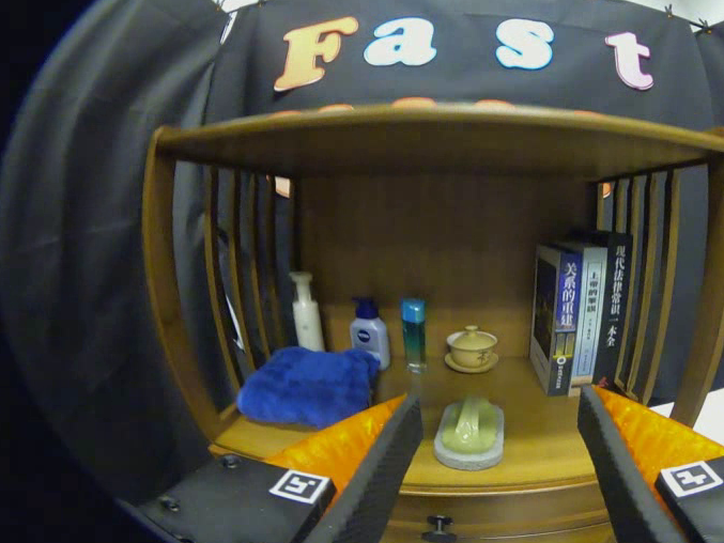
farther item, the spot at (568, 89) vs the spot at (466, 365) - The spot at (568, 89)
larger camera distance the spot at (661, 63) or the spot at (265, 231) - The spot at (661, 63)
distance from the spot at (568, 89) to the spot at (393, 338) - 989 millimetres
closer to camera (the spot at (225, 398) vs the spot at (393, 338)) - The spot at (393, 338)
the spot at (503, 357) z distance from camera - 601 millimetres
